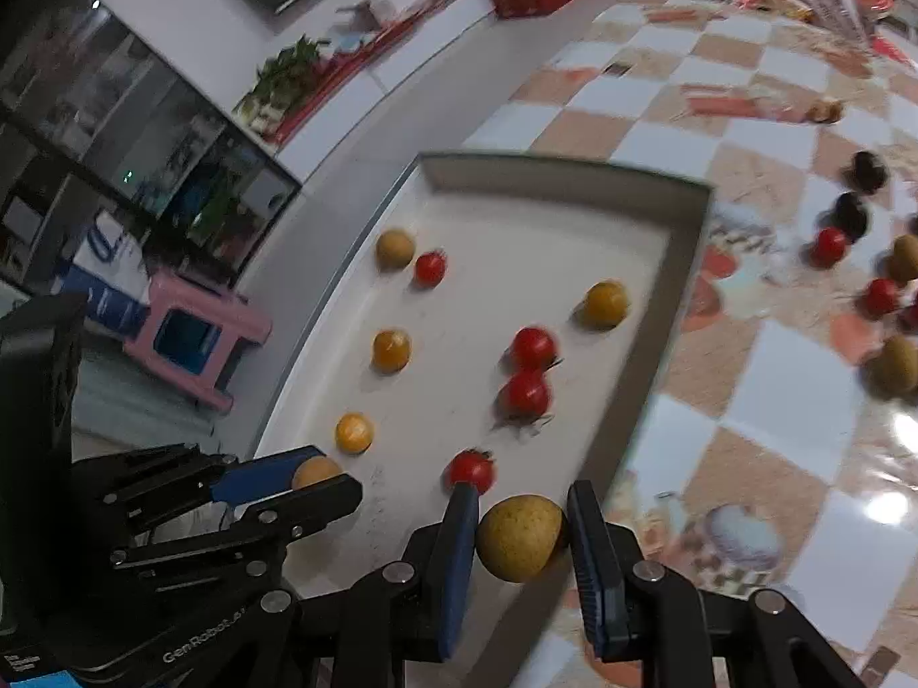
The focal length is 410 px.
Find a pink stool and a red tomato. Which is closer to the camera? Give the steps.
Pink stool: pixel (220, 310), depth ≈ 104.9 cm
Red tomato: pixel (472, 467), depth ≈ 18.6 cm
Comparison: 18.6 < 104.9
Answer: red tomato
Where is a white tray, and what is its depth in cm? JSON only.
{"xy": [528, 232], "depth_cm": 24.4}
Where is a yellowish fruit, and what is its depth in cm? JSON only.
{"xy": [517, 536], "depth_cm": 10.7}
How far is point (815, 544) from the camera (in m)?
0.143
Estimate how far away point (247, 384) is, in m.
1.180
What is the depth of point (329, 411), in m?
0.251
